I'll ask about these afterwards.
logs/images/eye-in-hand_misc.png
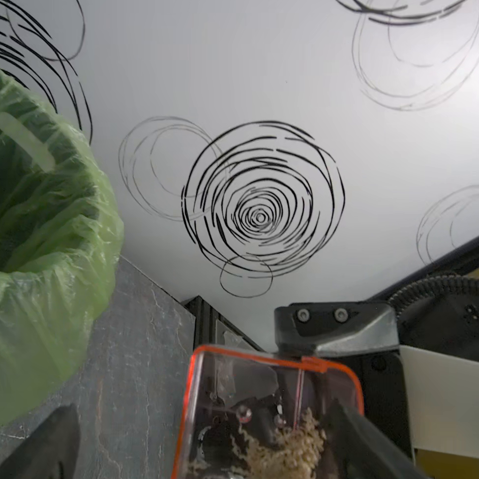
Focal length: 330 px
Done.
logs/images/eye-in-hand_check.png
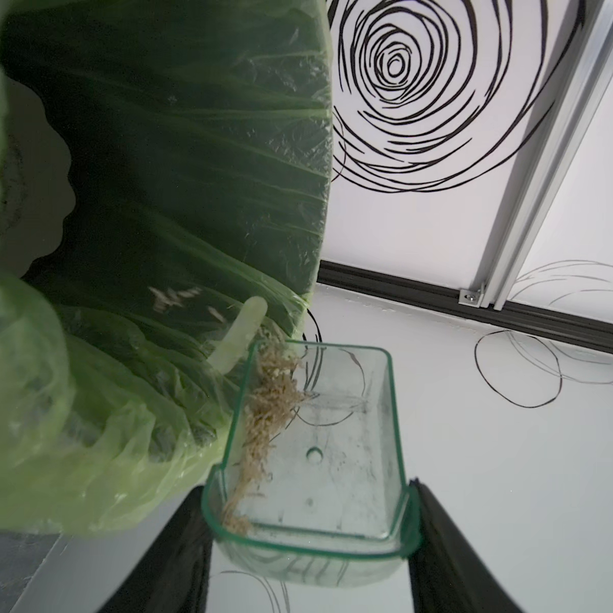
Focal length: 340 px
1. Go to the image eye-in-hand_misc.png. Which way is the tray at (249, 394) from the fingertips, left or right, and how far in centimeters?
right 1.6 centimeters
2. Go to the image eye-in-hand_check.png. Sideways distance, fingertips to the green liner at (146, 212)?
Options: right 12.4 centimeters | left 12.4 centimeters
left 12.4 centimeters
